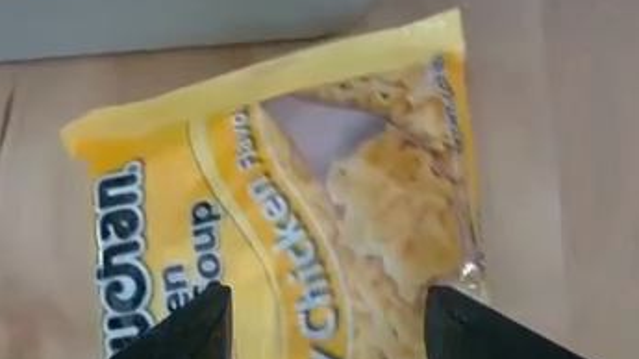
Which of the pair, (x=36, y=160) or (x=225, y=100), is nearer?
(x=225, y=100)

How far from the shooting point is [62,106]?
0.691ft

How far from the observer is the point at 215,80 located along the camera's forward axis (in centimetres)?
18.3

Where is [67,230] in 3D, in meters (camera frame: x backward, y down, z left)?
(-0.199, 0.017, 0.087)

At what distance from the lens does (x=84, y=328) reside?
0.19 metres

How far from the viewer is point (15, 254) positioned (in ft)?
0.65

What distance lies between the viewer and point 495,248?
0.611 ft

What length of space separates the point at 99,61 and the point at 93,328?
0.10m

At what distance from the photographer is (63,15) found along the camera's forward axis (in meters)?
0.18

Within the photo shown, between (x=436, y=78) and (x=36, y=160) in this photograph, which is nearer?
(x=436, y=78)

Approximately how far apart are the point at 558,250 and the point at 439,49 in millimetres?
70

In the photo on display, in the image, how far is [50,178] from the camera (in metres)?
0.20

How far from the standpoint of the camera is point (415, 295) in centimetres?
15.9

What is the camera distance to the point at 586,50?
7.86 inches

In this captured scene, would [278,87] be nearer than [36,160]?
Yes

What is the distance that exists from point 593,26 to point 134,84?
0.507 ft

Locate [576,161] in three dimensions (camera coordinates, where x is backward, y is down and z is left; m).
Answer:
(-0.191, -0.005, -0.078)

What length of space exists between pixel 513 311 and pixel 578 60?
0.08 meters

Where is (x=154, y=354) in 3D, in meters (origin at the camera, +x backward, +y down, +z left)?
(-0.074, 0.022, 0.021)

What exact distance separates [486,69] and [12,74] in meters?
0.17

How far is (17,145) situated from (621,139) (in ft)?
0.66
